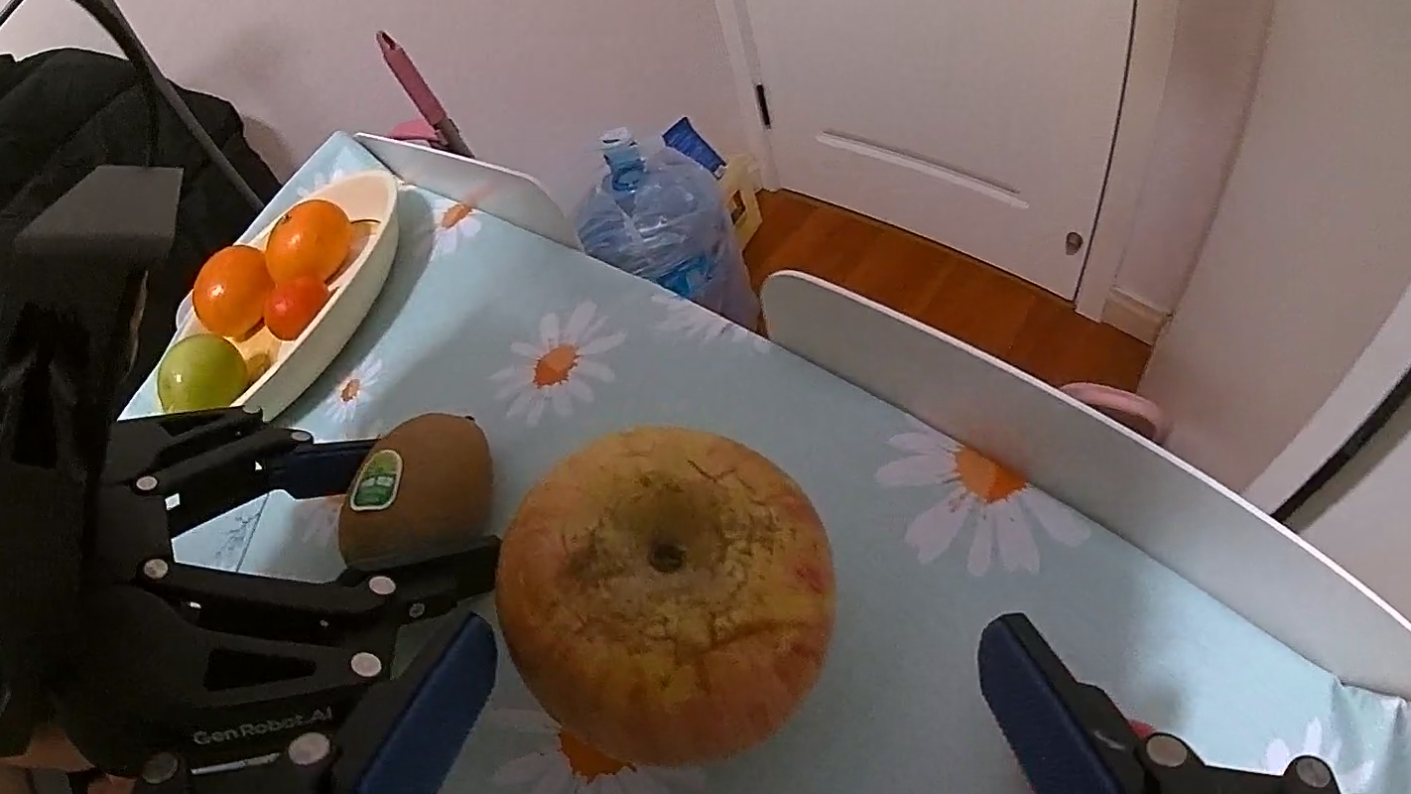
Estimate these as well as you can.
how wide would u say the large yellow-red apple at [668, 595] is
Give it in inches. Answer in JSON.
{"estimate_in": 2.5}
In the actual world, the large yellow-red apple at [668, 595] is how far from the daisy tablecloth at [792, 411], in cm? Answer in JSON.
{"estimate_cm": 9.3}
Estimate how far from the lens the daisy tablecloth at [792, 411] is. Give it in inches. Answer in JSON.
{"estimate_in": 7.2}
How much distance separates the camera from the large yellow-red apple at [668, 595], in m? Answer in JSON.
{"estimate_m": 0.101}
